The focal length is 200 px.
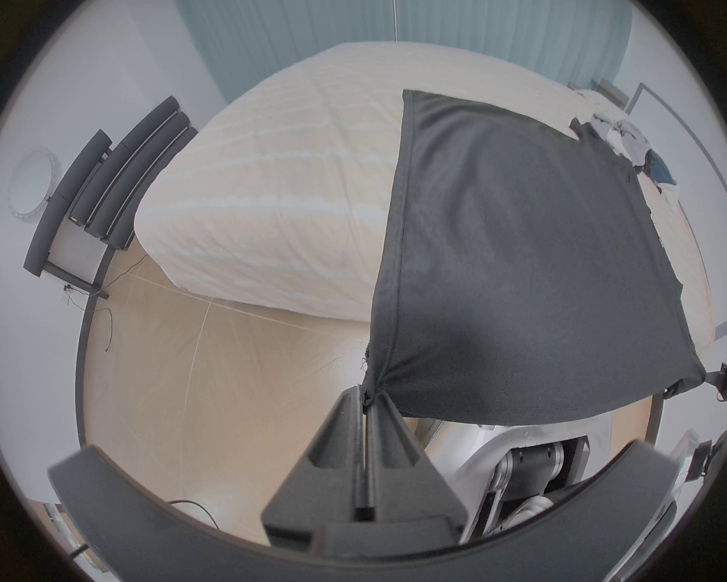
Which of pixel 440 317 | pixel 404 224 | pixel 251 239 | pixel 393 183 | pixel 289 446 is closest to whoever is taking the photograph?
pixel 440 317

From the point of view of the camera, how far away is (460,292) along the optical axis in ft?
0.428

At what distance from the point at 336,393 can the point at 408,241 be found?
0.510 metres

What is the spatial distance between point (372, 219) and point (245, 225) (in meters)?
0.143

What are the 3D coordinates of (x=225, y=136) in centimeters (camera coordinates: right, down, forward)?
(-26.2, -29.5, 26.4)

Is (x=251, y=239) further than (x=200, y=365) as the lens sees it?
No

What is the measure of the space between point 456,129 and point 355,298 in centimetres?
26.6

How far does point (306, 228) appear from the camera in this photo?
0.605ft

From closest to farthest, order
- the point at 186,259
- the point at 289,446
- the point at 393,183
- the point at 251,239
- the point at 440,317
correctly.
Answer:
the point at 440,317 < the point at 393,183 < the point at 251,239 < the point at 186,259 < the point at 289,446

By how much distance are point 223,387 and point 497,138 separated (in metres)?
0.914

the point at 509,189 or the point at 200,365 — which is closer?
the point at 509,189

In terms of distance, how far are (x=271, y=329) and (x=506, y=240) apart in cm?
63.5

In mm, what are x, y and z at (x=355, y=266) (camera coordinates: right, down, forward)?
(-8, -25, 199)

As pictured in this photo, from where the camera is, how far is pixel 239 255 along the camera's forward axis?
226 millimetres

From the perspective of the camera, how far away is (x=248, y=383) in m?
0.541

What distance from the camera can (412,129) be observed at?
202 mm

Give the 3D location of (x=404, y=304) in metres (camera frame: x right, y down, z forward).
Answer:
(0.028, 0.009, 0.132)

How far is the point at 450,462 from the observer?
0.769 feet

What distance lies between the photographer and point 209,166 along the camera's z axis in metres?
0.229

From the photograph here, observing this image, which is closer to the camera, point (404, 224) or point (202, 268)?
point (404, 224)

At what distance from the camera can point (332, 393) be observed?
1.706ft

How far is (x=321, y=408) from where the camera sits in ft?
1.658

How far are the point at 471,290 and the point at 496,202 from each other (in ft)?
0.323
